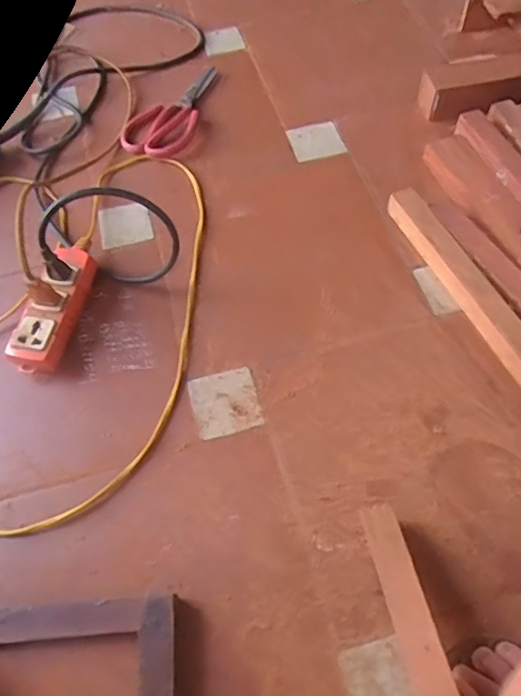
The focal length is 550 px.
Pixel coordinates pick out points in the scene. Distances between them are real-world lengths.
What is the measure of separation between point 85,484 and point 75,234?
361 millimetres

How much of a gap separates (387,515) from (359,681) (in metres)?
0.144

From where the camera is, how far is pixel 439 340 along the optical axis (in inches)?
25.90

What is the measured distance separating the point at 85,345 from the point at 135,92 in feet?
1.624

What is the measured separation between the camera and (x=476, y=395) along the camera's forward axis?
624 millimetres

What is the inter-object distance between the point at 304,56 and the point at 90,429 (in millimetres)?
705

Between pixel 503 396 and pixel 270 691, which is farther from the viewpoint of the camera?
pixel 503 396

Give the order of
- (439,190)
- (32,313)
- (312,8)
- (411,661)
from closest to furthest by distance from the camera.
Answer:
(411,661) < (32,313) < (439,190) < (312,8)

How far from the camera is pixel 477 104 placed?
820 mm

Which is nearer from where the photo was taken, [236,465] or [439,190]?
[236,465]

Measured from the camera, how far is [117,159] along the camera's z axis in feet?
2.742

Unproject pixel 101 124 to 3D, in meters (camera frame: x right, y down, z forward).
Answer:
(-0.254, -0.356, 0.879)

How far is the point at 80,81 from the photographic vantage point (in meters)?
0.939

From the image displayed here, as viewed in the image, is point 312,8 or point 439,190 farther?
point 312,8

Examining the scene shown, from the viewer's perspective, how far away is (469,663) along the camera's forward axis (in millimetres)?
477

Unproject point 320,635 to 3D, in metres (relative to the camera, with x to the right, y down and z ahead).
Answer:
(0.056, 0.268, 0.515)

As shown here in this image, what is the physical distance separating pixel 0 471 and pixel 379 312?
476 mm

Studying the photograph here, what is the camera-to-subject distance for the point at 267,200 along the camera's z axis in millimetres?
775

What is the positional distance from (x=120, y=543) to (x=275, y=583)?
0.522 ft

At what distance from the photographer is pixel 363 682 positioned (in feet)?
1.597

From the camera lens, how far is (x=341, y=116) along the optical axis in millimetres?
862

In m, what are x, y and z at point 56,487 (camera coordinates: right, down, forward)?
(-0.217, 0.148, 0.586)

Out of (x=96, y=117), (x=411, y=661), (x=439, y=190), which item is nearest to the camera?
(x=411, y=661)
